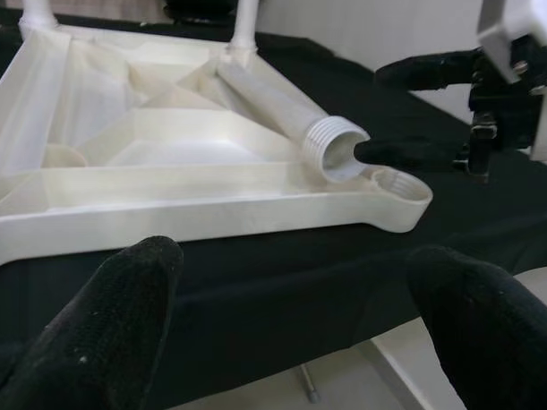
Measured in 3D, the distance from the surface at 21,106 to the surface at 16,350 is 25.5 centimeters.
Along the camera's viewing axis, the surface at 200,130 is 38.4 centimeters out.
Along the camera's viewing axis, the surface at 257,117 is 42.3 centimeters out.
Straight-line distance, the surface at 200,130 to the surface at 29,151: 15.5 centimeters.
